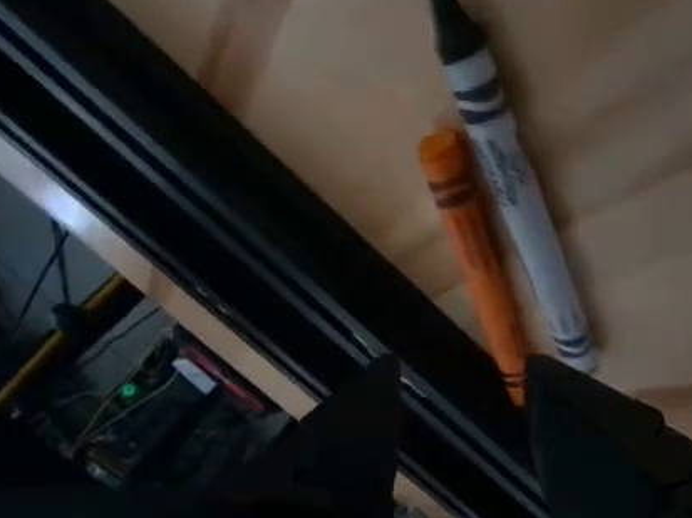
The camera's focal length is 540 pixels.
Is the straight-line distance from the robot's fingertips to the grey-white crayon at 508,193 at most 8.9 centimeters?
1) Yes
2) No
=> 1)
Would the gripper's straight-line trajectory pass more than 0.9 centimeters from the orange crayon at 469,257?
1) Yes
2) No
=> 1)
